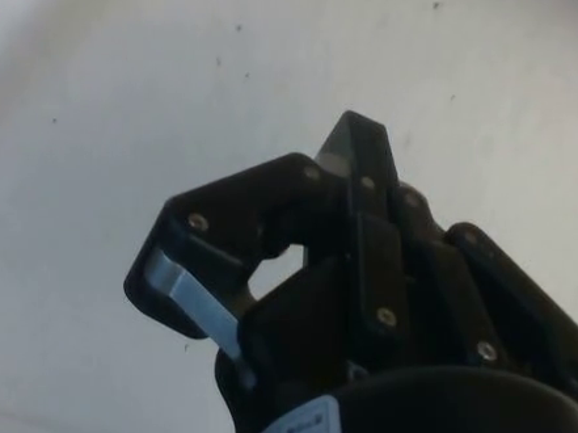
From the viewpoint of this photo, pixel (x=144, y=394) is 0.670 m away.
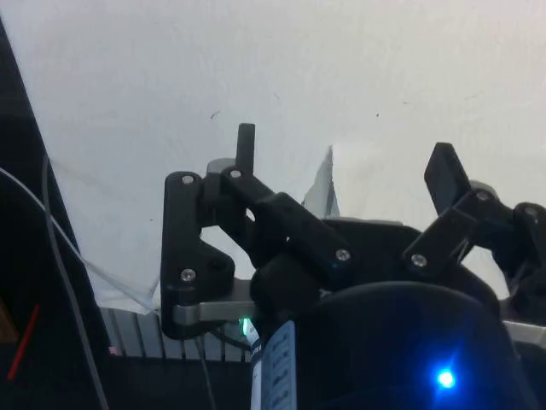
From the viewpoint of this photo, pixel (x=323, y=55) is 0.567 m away.
